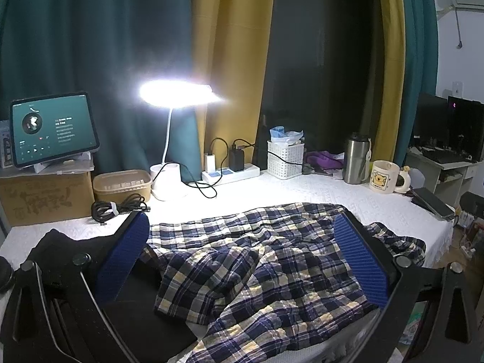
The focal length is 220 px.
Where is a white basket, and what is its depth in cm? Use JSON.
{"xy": [278, 168], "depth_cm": 68.6}
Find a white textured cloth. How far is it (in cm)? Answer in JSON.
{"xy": [393, 210], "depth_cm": 47.3}
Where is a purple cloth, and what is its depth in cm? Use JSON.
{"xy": [324, 160], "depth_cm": 72.3}
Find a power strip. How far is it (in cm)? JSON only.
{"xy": [250, 171], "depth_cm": 67.2}
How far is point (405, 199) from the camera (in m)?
0.517
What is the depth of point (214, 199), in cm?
54.8
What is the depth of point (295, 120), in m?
0.801
